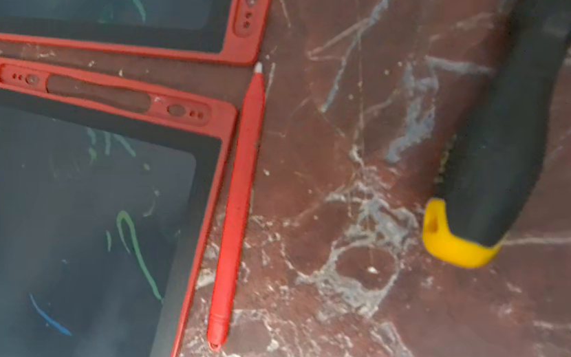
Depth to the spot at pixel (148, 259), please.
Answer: 0.208 m.
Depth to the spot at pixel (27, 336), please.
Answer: 0.212 m.
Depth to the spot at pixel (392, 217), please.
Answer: 0.204 m.
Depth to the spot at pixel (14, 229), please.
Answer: 0.215 m.
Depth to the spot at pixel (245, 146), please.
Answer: 0.208 m.
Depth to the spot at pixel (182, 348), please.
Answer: 0.208 m.
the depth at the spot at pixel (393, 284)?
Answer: 0.203 m.
